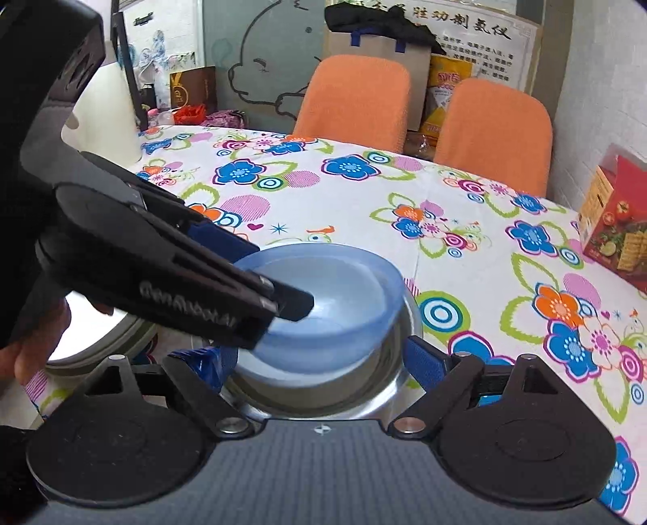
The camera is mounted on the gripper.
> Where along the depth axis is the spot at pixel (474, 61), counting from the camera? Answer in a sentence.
The spot at pixel (474, 61) sits about 94.9 centimetres away.
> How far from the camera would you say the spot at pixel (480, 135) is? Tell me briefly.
About 75.8 centimetres.
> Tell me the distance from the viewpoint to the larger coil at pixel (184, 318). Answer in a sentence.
No larger coil in view, so I can't say.
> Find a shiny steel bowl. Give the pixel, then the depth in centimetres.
(364, 384), 14.2 centimetres
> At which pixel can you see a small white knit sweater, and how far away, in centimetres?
I can't spot any small white knit sweater.
